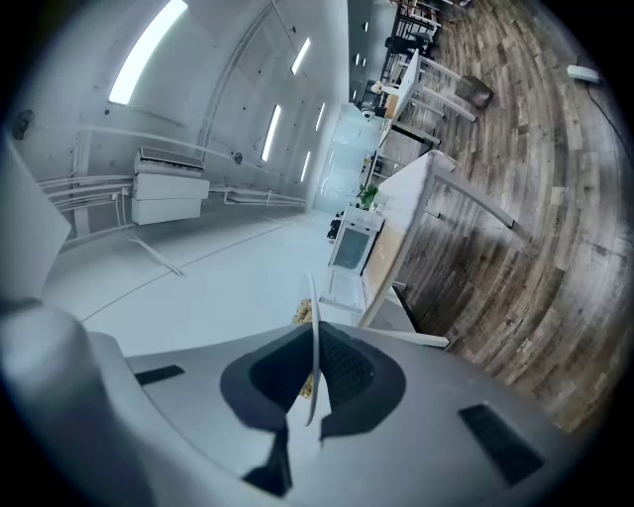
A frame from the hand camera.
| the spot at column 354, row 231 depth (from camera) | 0.9 meters |
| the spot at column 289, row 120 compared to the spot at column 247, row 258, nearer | the spot at column 247, row 258 |
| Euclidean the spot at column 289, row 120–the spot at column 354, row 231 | 5.5 meters |
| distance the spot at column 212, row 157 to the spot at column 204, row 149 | 1.0 meters |
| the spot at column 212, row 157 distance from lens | 2.2 meters |
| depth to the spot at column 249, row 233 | 2.2 meters |
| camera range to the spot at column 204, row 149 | 1.4 meters |
